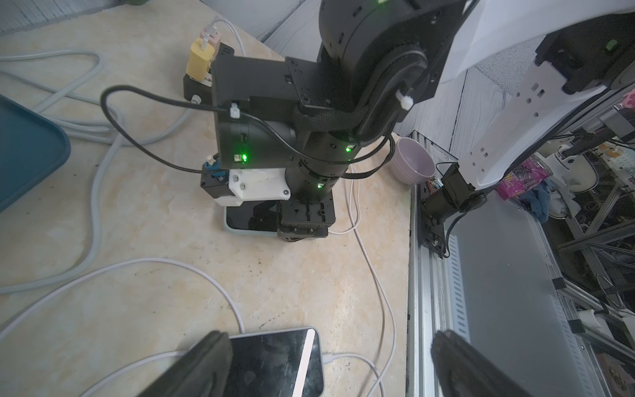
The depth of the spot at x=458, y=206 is 444 millimeters.
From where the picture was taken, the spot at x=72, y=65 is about 319 millimeters away.
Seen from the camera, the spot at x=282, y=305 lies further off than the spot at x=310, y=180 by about 65 millimeters.
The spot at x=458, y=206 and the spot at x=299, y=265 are 335 millimeters apart.
